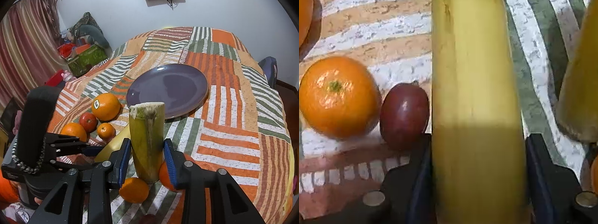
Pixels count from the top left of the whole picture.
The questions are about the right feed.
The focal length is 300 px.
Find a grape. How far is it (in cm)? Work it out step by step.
Location: (403, 113)
Edge pixels: (403, 150), (406, 83)
Apparent size = sqrt((406 - 403)^2 + (150 - 83)^2) = 67 px
Real size: about 2.7 cm
Distance = focal length * real size / apparent size = 300 * 2.7 / 67 = 12.1 cm
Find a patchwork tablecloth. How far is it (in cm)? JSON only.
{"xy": [364, 26], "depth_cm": 14.0}
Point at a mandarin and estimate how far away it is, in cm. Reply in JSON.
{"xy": [338, 94], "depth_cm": 10.3}
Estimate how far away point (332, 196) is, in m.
0.103
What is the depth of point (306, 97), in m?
0.100
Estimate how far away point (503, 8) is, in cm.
13.1
